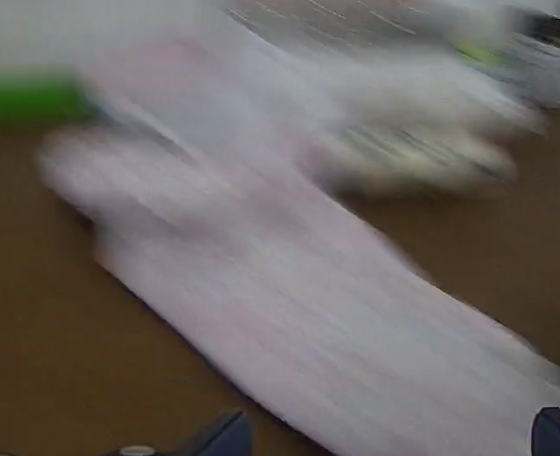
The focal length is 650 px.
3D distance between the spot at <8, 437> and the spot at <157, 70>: 40 cm
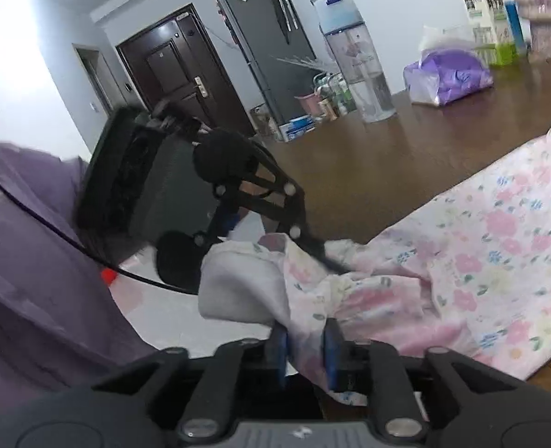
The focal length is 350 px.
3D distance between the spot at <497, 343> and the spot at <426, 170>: 23 cm
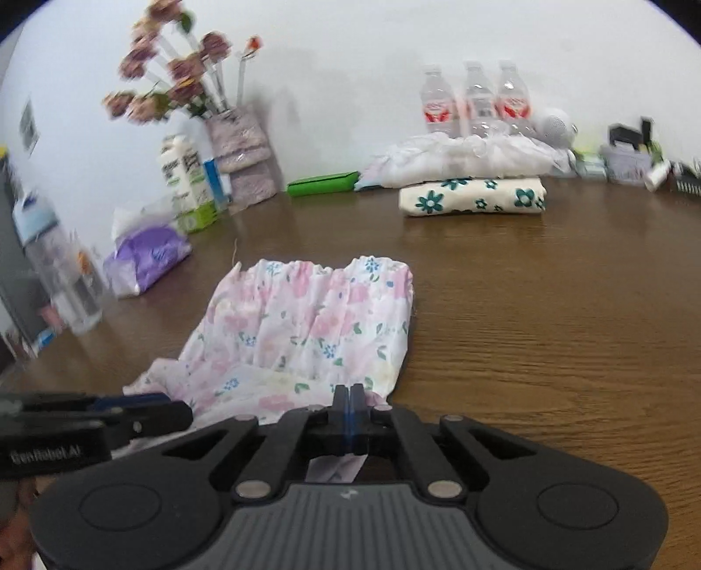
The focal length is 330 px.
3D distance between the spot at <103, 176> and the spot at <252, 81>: 86 cm
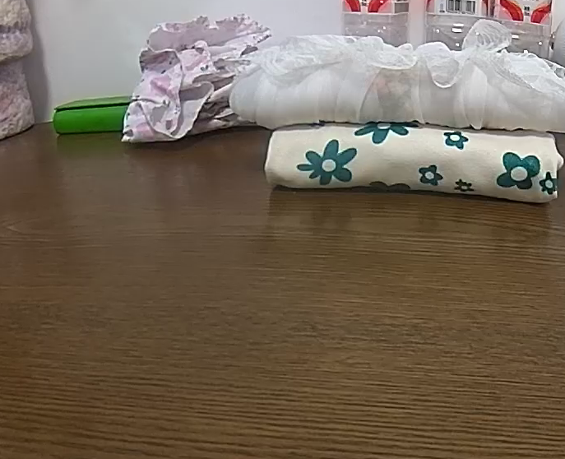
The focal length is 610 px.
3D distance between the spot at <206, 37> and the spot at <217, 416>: 46 cm
